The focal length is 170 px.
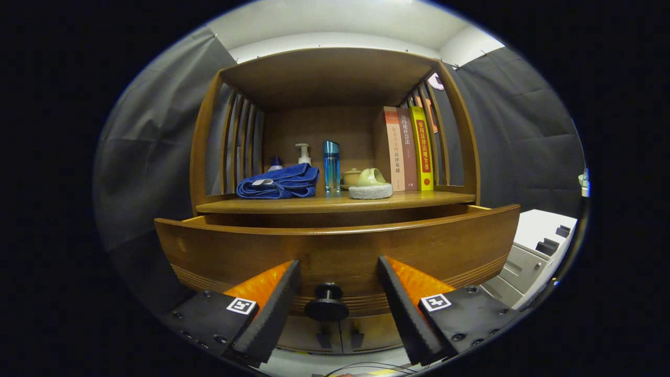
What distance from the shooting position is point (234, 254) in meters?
0.147

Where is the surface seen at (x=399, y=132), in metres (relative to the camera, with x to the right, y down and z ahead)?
(0.170, -0.205, 0.433)

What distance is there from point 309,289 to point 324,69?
21.18 inches

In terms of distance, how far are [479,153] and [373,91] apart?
3.455 ft

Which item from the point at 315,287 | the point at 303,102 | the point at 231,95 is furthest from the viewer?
the point at 303,102

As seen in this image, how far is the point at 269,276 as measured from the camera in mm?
112

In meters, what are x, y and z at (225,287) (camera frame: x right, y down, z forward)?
(-0.145, 0.134, 0.148)

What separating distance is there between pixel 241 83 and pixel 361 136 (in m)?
0.479

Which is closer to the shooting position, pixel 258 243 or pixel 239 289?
pixel 239 289

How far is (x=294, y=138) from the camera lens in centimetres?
60.8

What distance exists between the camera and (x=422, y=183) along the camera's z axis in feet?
1.392

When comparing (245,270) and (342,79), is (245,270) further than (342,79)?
No

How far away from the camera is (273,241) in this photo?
146 millimetres

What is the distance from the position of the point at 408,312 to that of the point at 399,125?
1.621 ft

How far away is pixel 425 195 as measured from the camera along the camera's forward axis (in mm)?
317

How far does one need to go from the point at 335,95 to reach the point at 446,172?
46.1 centimetres

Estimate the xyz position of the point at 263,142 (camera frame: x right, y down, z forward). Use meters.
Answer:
(-0.299, -0.236, 0.593)

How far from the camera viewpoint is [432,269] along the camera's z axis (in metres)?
0.149

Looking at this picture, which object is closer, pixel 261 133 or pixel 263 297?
pixel 263 297

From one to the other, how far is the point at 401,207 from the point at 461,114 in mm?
271

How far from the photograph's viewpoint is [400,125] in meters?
0.432

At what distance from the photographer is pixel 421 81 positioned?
1.211 ft

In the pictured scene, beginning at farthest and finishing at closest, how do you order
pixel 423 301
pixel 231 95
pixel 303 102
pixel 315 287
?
pixel 303 102 → pixel 231 95 → pixel 315 287 → pixel 423 301
